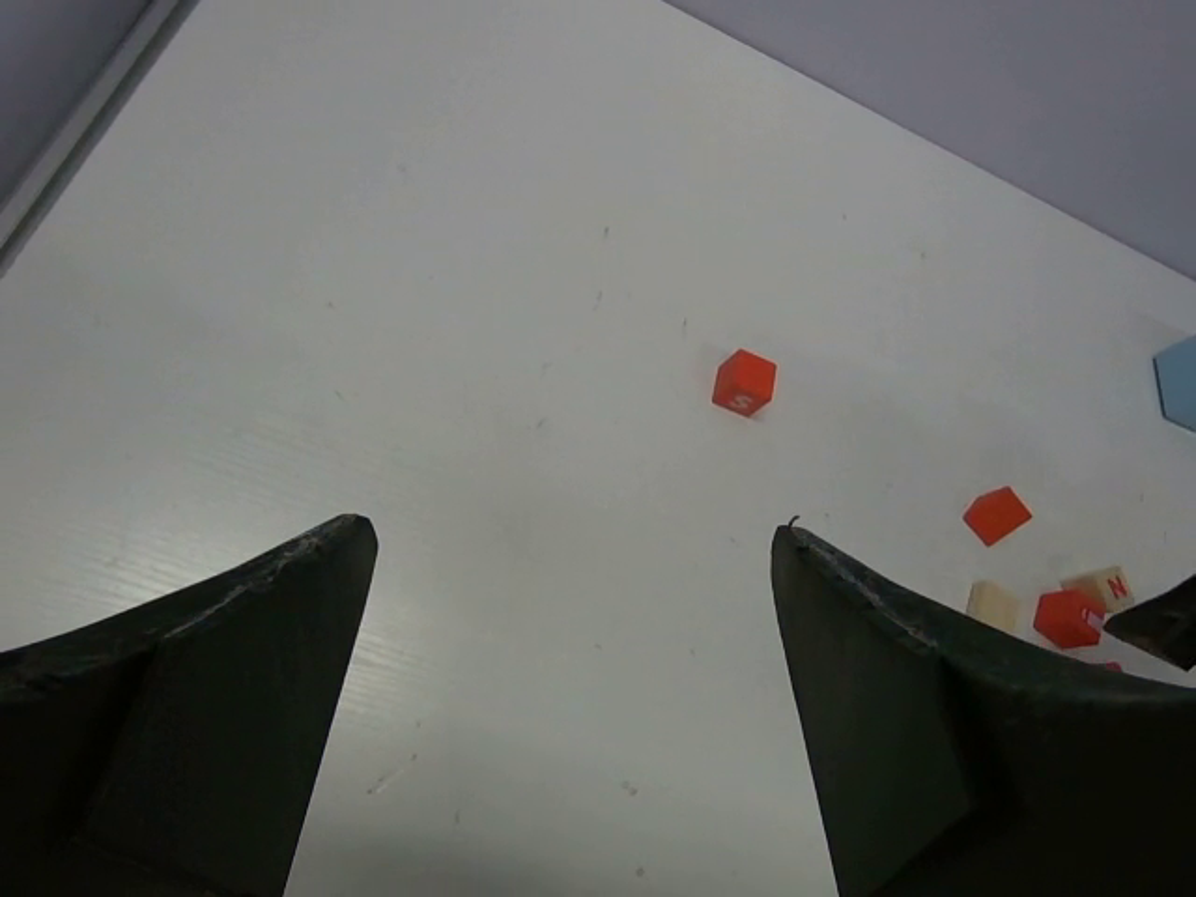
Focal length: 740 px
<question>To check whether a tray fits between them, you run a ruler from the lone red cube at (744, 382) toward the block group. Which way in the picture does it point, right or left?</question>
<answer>right</answer>
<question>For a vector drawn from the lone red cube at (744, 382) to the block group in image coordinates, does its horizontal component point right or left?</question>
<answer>right</answer>
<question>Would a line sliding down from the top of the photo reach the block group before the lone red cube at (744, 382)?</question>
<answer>no</answer>
